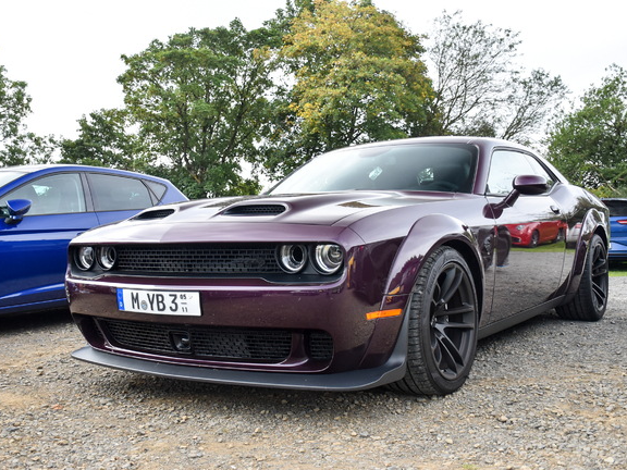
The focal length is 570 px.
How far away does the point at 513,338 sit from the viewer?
412 cm

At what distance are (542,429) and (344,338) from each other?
2.93ft

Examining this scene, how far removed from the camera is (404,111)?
25664mm

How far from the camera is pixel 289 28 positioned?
2943 centimetres

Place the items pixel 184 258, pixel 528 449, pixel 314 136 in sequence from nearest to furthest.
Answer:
pixel 528 449 < pixel 184 258 < pixel 314 136

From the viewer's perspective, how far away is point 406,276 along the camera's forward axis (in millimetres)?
2410

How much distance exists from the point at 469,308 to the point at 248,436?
1.28 metres

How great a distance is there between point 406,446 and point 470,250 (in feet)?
3.81

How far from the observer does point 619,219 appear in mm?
11566

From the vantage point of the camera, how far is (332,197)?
2861 millimetres

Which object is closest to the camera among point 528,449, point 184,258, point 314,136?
point 528,449

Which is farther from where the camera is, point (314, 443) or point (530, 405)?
point (530, 405)

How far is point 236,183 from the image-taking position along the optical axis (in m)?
30.5

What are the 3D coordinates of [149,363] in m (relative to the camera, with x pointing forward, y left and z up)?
(2.62, 0.75, -0.59)

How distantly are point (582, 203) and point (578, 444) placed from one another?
9.88 ft

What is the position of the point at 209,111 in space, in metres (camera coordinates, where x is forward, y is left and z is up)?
(26.34, 4.80, 5.71)

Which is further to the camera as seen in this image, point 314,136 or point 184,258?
point 314,136

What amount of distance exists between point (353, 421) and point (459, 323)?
79cm

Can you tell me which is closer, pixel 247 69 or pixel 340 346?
pixel 340 346

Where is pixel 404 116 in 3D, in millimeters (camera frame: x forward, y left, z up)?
(26148, -4176, 5427)

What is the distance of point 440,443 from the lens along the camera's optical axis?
7.16 feet

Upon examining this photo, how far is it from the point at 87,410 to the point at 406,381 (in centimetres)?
147

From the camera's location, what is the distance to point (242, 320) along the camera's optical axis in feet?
7.51
